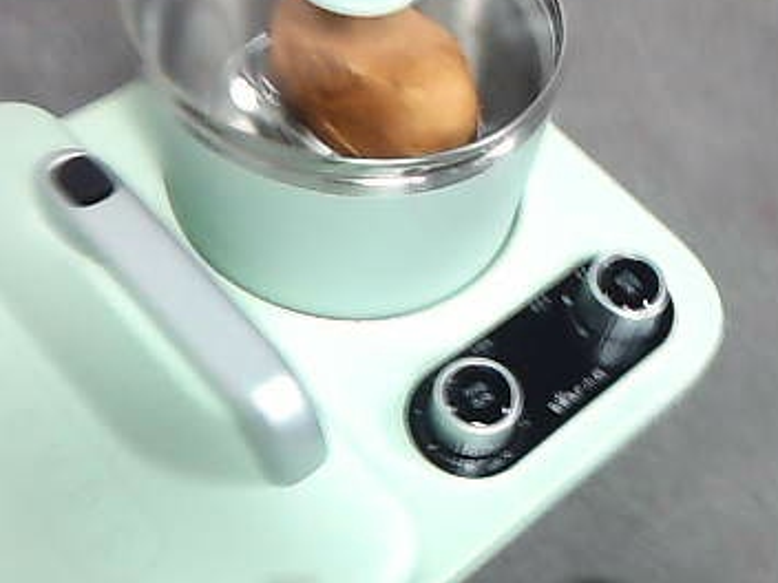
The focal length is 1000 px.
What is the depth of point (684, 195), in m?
0.53
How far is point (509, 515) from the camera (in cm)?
37.5
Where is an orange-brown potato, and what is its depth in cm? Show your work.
Location: (381, 85)
Edges: (269, 64), (479, 98)
Apparent size = sqrt((479 - 269)^2 + (98 - 64)^2) = 213 px
Physical size: about 8.2 cm
Depth = focal length * physical size / apparent size = 1000 * 8.2 / 213 = 38.5 cm
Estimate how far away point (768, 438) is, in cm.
46.6
